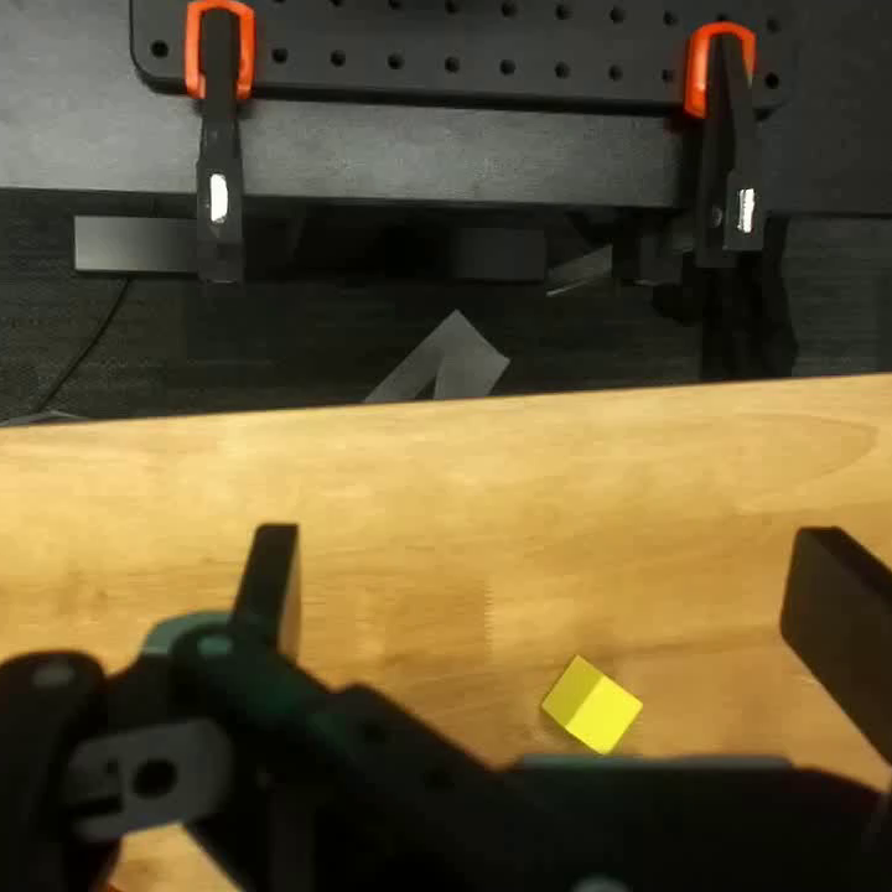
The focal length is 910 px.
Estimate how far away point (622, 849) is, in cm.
7.8
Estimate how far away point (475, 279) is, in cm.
125.4
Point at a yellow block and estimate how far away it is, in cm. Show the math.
Pixel: (594, 705)
Endpoints: (555, 681), (625, 733)
Size in the image = √((625 − 555)² + (733 − 681)²) = 87 px
True size ≈ 4.3 cm
Depth = focal length × true size / size in the image = 910 × 4.3 / 87 = 45.0 cm
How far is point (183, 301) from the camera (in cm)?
127.7
